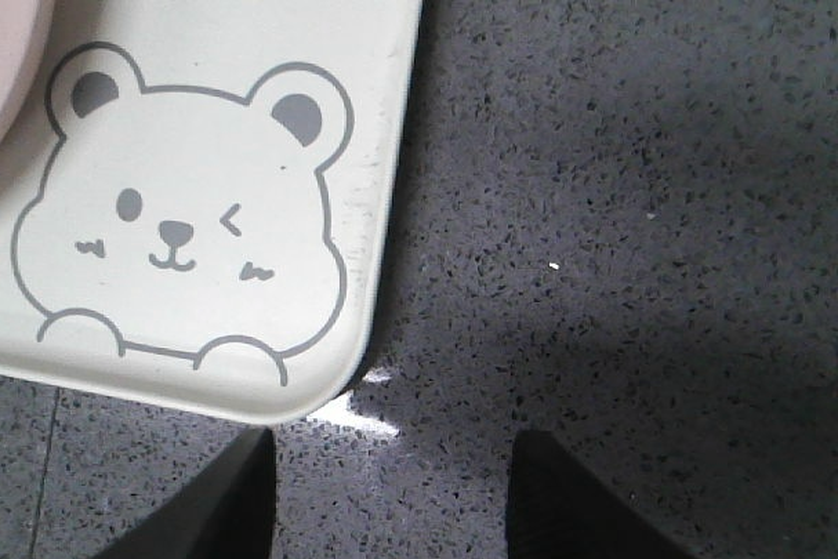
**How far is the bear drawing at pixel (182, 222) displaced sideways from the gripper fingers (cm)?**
6.7 centimeters left, more or less.

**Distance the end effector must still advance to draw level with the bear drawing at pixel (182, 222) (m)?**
The bear drawing at pixel (182, 222) is 0.111 meters ahead.

